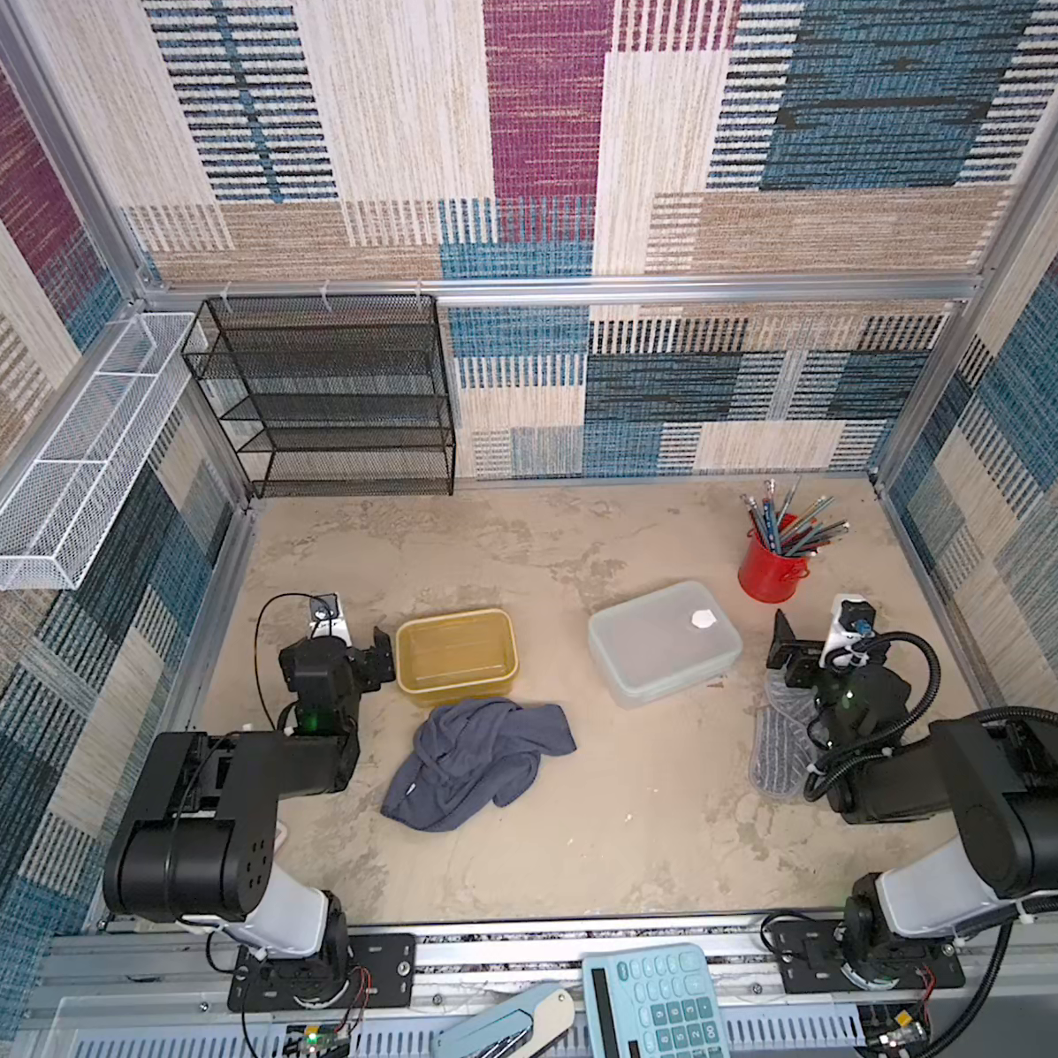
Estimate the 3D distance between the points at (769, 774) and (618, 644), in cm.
26.0
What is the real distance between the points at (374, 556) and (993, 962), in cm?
97.8
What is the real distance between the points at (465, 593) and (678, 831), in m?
0.473
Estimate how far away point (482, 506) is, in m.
1.214
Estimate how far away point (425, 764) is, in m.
0.872
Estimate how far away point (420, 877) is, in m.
0.816
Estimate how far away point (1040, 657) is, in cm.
89.1
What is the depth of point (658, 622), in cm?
95.5
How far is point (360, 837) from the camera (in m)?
0.845
